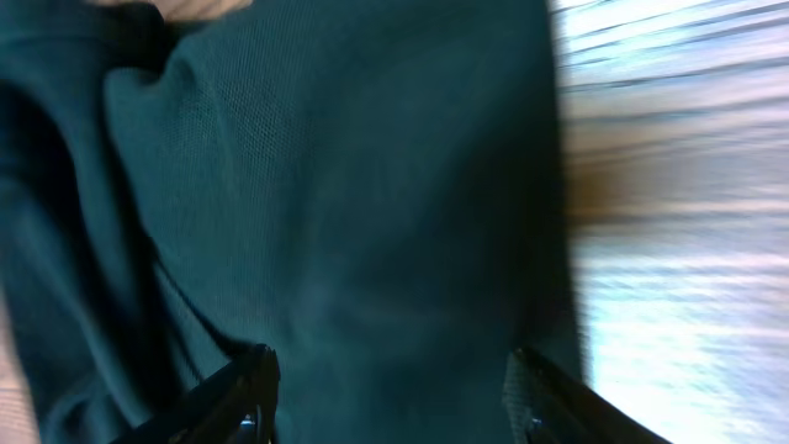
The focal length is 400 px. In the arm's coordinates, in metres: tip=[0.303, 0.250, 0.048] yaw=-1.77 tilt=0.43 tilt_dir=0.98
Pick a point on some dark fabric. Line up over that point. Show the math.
Dark fabric: at (280, 178)
Going straight down, the gripper lands at: (441, 295)
Gap right in the image ≈ -0.062 m
Gap up in the image ≈ 0.035 m
Image right, in the arm's axes = (cos(yaw), sin(yaw)) = (cos(-1.77), sin(-1.77)) = (-0.198, -0.980)
Image up, in the arm's axes = (-sin(yaw), cos(yaw)) = (0.980, -0.198)
Move = gap right · image right + gap up · image up = -0.062 · (-0.198, -0.980) + 0.035 · (0.980, -0.198) = (0.047, 0.054) m
New position = tip + move = (0.303, 0.250) + (0.047, 0.054) = (0.350, 0.304) m
Length of the move = √(0.047² + 0.054²) = 0.072 m
Lined up already (within 0.02 m)? 0.072 ≥ 0.02, so no
